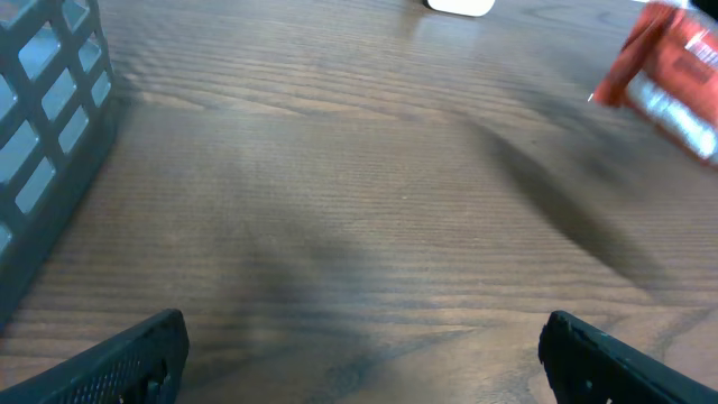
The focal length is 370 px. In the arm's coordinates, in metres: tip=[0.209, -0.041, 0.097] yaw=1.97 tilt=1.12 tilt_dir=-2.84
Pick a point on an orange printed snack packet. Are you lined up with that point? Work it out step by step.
Orange printed snack packet: pixel (652, 73)
Spot straight below the gripper: (314, 401)
Error right in the picture ≈ 0.167 m
Error up in the picture ≈ 0.155 m
Picture right, in the arm's axes = (cos(yaw), sin(yaw)) = (cos(1.97), sin(1.97)) = (-0.389, 0.921)
Picture up, in the arm's axes = (-sin(yaw), cos(yaw)) = (-0.921, -0.389)
Move = error right * picture right + error up * picture up = 0.167 * (-0.389, 0.921) + 0.155 * (-0.921, -0.389) = (-0.208, 0.094) m
New position = tip + move = (0.209, -0.041) + (-0.208, 0.094) = (0.001, 0.053) m
Distance to move = sqrt((-0.208)^2 + 0.094^2) = 0.228 m
Lined up (within 0.02 m)? 0.228 >= 0.02, so no
